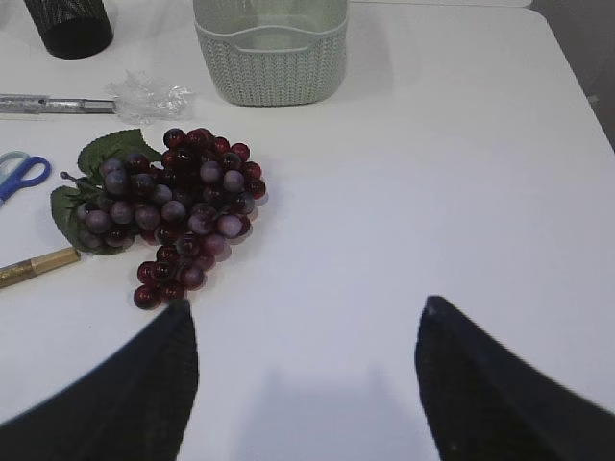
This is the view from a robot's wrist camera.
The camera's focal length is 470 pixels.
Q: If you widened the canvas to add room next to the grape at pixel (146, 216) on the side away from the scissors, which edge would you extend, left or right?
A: Right
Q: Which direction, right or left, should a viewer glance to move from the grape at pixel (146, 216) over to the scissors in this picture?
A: Left
